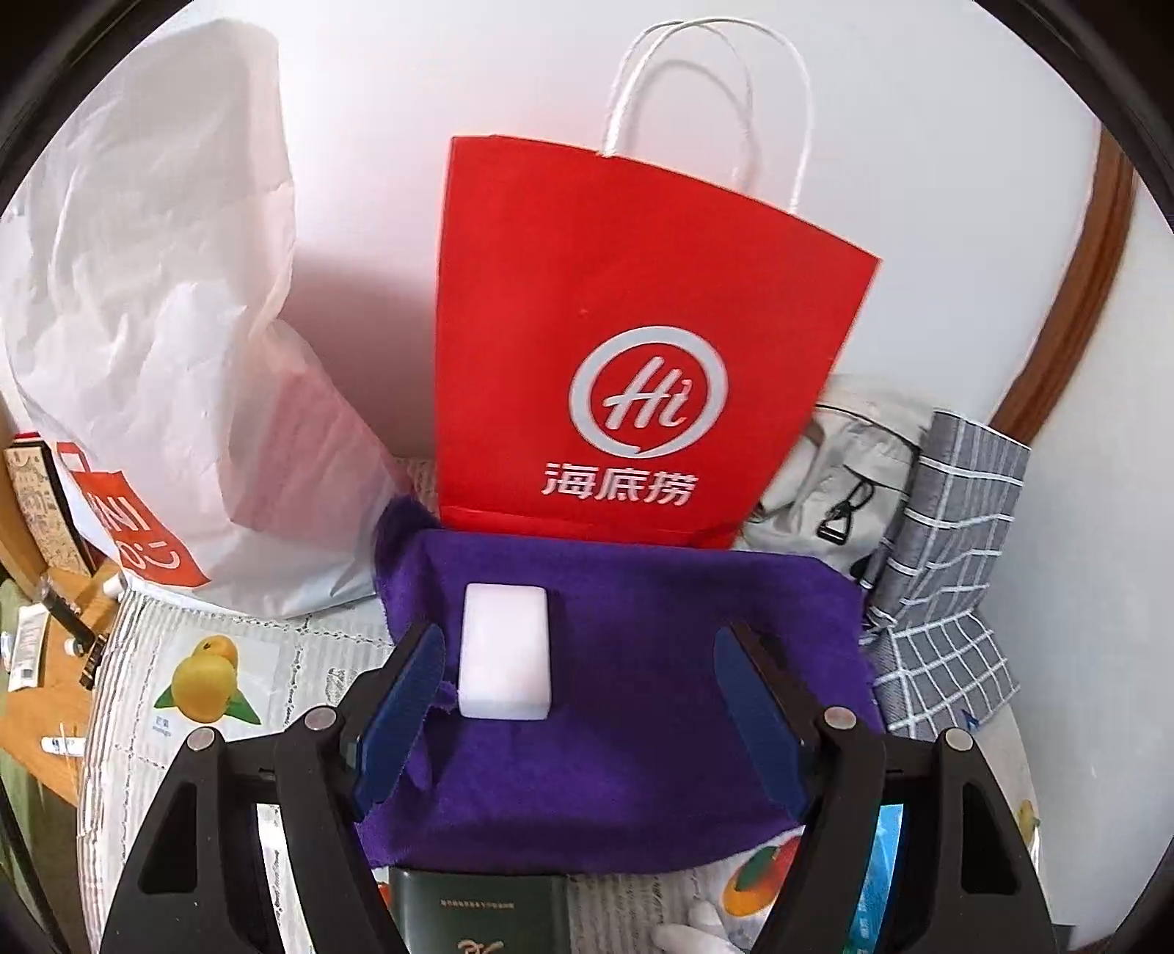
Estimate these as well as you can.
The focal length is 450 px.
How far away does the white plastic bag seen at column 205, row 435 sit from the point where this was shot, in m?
About 0.123 m.

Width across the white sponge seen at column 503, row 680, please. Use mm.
My estimate is 50 mm.

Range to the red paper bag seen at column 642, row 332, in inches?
8.0 in or so.

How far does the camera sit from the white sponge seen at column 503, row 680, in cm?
It's 23.0 cm away.

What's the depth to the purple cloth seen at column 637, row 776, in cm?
Looks like 23.8 cm.

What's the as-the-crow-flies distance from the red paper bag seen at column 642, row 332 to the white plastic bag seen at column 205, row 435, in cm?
Around 19.6 cm.

